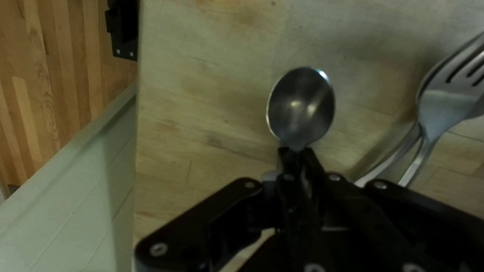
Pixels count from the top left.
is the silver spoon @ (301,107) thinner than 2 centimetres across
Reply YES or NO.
NO.

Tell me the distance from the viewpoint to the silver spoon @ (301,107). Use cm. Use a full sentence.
The picture puts the silver spoon @ (301,107) at a depth of 14.9 centimetres.

